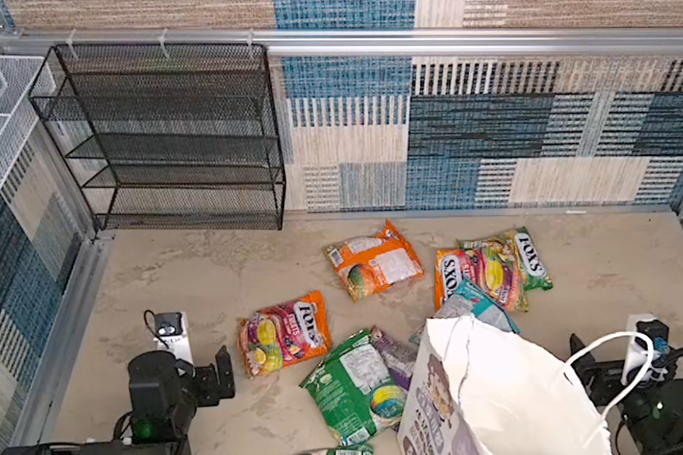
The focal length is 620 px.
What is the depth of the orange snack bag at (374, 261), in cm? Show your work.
Endpoints: (339, 276), (410, 246)
Actual size ≈ 14.1 cm
Size in pixels = sqrt((410 - 339)^2 + (276 - 246)^2) = 77 px
Depth = focal length * actual size / size in pixels = 620 * 14.1 / 77 = 113.5 cm
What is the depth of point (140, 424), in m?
0.737
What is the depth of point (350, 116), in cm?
111.6
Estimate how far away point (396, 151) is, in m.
1.175
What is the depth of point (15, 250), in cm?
101.3
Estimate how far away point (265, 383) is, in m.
1.002
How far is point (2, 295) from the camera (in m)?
0.974
